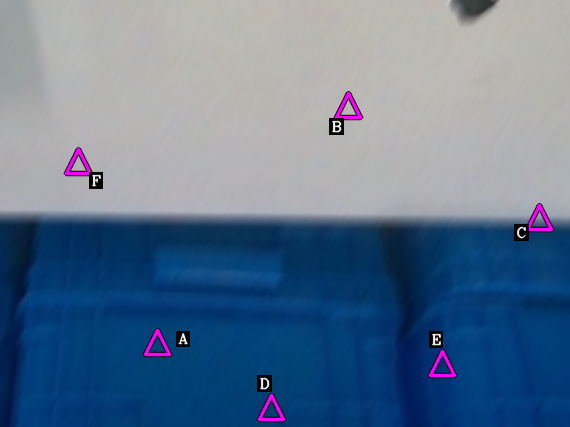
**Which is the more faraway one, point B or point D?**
I think point D.

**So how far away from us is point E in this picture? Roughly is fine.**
Roughly 663 mm.

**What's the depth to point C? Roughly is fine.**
I'd estimate 683 mm.

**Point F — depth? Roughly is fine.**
571 mm or so.

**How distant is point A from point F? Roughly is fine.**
Best guess: 165 mm.

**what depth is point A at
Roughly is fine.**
652 mm from the camera.

